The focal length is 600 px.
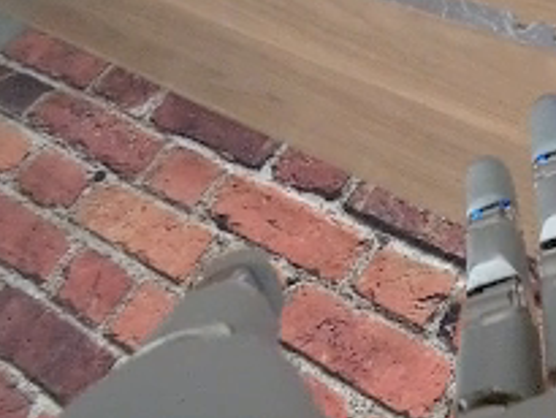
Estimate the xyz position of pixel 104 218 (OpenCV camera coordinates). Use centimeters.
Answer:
(-17.3, 1.1, 74.8)

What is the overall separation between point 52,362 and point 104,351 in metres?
0.053

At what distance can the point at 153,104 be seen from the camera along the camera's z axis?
31.88 inches

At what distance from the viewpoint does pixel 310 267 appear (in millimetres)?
607

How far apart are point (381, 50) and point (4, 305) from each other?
508 mm

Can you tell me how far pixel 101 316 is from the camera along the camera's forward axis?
0.683 meters

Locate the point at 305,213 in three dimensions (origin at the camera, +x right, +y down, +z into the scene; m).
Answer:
(0.034, 0.004, 0.642)

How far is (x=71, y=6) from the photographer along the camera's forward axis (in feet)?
2.554

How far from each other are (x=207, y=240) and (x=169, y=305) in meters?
0.070

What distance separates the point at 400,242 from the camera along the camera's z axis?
57.8 centimetres

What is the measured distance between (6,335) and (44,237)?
0.103m

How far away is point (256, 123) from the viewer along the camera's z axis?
69.7 centimetres

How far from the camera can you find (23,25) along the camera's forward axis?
3.235ft

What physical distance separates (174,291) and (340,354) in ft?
0.637

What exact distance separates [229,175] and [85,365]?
0.718ft

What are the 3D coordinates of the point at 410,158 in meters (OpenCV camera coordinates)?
(0.116, -0.040, 0.515)

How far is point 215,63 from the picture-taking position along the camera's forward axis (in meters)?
0.638

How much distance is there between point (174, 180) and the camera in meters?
0.733
